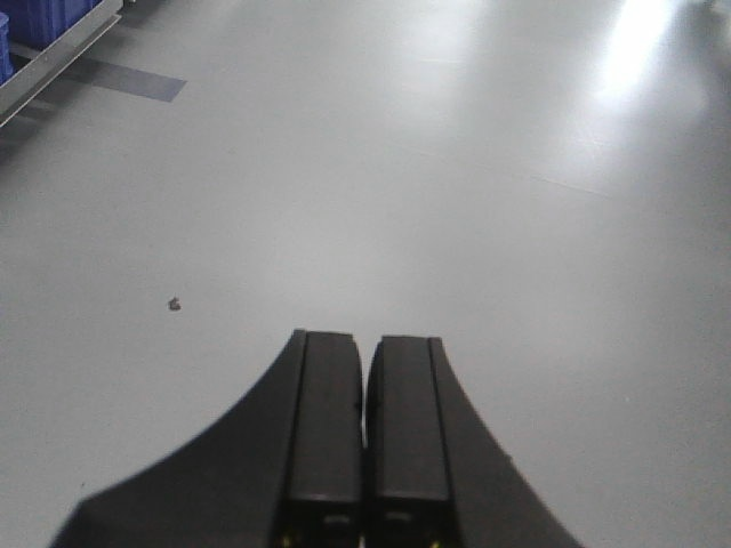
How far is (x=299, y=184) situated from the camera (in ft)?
5.13

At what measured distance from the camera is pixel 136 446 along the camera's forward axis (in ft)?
3.33

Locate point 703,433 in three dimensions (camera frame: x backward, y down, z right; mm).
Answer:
(-1199, 388, 743)

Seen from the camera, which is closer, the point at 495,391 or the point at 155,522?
the point at 155,522

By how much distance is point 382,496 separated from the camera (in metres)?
0.09

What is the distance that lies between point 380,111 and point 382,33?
0.57m

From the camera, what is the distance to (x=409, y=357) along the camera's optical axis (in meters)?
0.12

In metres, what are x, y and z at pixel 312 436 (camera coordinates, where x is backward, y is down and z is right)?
(-0.094, 0.031, -0.006)

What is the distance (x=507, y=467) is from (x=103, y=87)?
191.4cm

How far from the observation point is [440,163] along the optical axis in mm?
1719

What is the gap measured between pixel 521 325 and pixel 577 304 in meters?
0.18

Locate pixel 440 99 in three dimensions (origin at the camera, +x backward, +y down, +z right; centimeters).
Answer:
(-198.0, -52.4, 31.3)

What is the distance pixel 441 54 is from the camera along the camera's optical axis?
221.2 cm

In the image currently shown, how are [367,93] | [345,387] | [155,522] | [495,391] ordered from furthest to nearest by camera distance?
[367,93], [495,391], [345,387], [155,522]

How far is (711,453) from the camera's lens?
3.840ft

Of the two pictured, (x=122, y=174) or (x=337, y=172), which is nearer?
(x=122, y=174)

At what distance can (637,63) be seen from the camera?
2393 millimetres

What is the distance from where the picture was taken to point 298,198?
152.6 cm

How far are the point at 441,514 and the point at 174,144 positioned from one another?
1.65 meters

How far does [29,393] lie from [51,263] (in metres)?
0.32

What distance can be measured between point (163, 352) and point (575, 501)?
84.2 cm

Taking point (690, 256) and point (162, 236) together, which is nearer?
point (162, 236)

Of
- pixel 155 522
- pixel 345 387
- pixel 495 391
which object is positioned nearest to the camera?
pixel 155 522
